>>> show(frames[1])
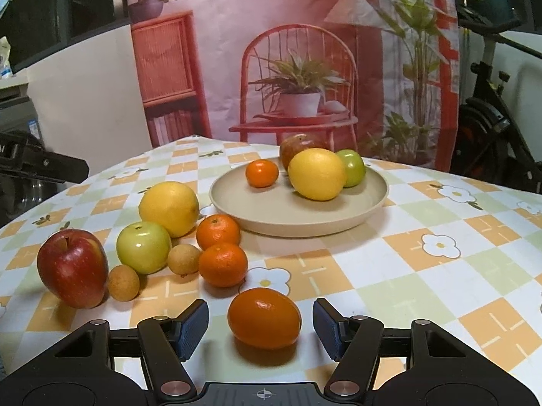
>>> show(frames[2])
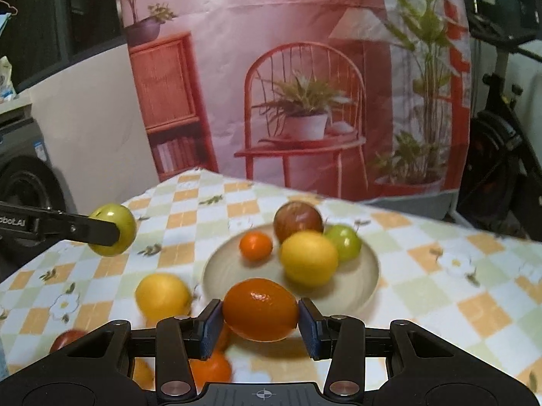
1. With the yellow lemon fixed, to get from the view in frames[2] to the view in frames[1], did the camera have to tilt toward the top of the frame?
no
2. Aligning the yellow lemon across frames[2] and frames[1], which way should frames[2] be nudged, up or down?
up
